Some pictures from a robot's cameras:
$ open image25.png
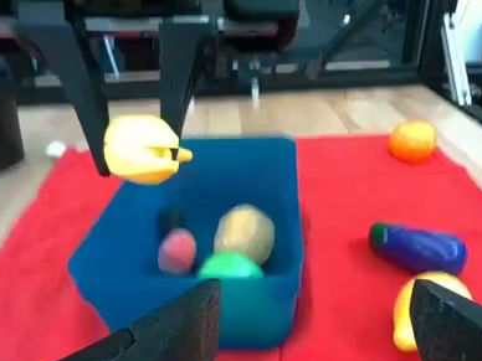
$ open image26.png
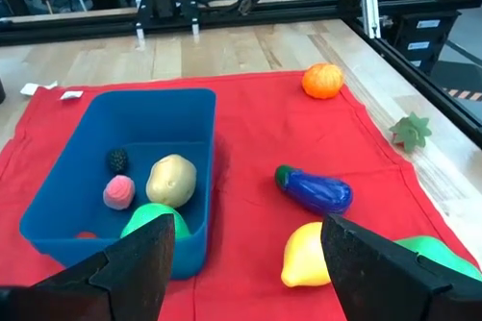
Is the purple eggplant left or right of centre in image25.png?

Right.

